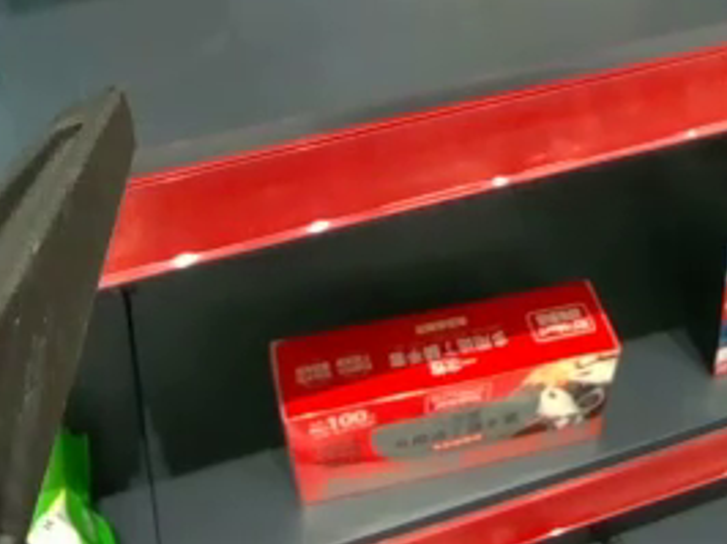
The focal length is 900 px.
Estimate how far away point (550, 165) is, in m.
0.397
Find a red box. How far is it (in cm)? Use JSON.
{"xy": [444, 389], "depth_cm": 61.4}
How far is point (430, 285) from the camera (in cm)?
83.3
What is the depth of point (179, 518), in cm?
67.8
